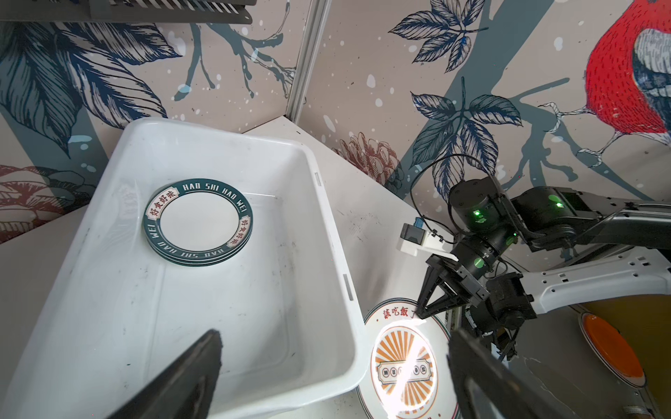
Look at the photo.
The estimated depth of point (321, 239) from the camera is 0.400 m.
Point (182, 244) has a depth from the camera of 0.422 m.
Depth-wise, of point (389, 346) and point (295, 34), the nearer is point (389, 346).
From the viewpoint of this photo, point (602, 264) is 0.420 m away.
The 3D distance between point (182, 244) and point (202, 134) comes to 0.188 m.
